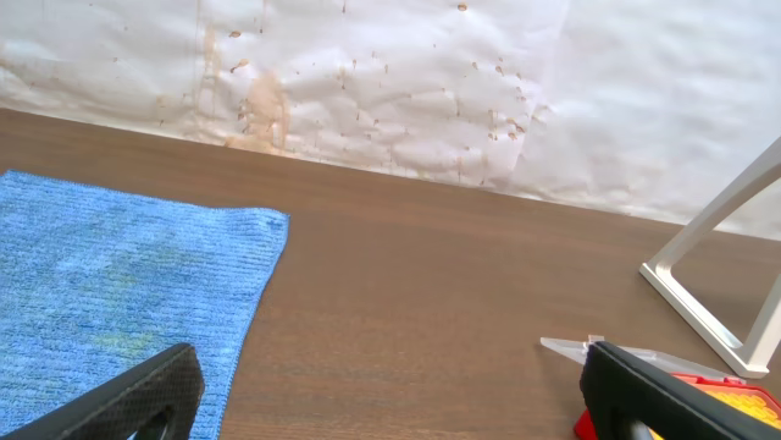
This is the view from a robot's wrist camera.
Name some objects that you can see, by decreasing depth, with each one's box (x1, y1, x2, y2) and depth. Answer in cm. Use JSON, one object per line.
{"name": "white metal stand", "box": [639, 138, 781, 378], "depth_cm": 37.1}
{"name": "blue cloth", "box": [0, 171, 289, 439], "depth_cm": 31.3}
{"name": "red and yellow container", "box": [575, 373, 781, 440], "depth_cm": 26.7}

